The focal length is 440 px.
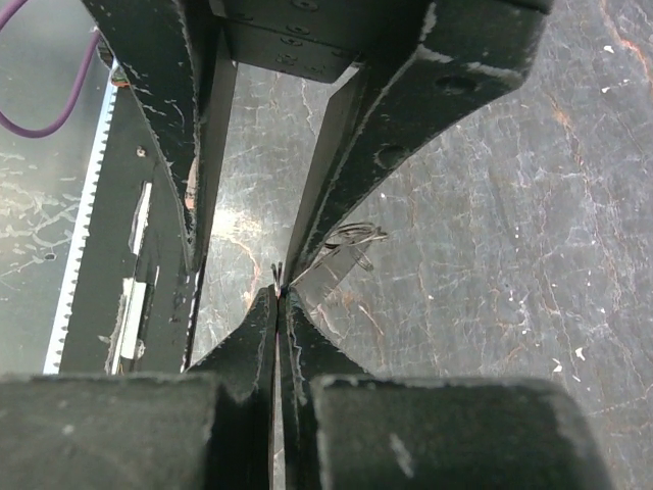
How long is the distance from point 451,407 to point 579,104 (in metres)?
0.524

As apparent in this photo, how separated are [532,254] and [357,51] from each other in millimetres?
369

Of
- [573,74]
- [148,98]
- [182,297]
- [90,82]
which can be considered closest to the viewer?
[148,98]

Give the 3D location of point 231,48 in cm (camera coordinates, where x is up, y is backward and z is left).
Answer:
(6.3, -13.9, 3.1)

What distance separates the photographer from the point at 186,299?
1.313 feet

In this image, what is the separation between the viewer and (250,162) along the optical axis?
431 millimetres

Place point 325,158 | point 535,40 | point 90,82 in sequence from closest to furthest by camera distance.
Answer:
point 535,40 → point 325,158 → point 90,82

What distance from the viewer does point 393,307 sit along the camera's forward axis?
1.360 ft

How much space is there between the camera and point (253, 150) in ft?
1.424

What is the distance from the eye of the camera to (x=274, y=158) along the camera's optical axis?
1.425ft

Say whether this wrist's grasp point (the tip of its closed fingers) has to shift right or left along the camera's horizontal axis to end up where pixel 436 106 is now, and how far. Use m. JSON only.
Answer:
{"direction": "right", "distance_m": 0.039}

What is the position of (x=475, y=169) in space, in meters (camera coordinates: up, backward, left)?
(0.073, -0.448, -0.145)

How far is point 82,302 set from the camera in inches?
15.28

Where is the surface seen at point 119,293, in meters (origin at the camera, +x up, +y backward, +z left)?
(-0.045, -0.393, 0.193)

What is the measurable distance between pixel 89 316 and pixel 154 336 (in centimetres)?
6.4

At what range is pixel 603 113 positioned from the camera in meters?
0.470

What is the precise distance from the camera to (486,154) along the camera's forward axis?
452 mm

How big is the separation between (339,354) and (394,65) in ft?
0.191

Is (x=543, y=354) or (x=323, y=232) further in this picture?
(x=543, y=354)

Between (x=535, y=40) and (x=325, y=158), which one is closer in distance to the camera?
(x=535, y=40)

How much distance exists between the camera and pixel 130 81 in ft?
0.319

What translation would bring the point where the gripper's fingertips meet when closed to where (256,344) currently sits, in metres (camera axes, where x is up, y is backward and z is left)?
(-0.004, 0.056, -0.001)

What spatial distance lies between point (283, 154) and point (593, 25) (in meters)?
0.356

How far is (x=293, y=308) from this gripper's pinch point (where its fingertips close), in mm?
30

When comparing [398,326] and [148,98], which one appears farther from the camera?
[398,326]

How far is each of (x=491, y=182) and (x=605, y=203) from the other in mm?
111

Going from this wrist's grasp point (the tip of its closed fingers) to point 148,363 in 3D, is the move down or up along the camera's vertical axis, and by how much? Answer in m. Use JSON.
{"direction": "down", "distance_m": 0.091}
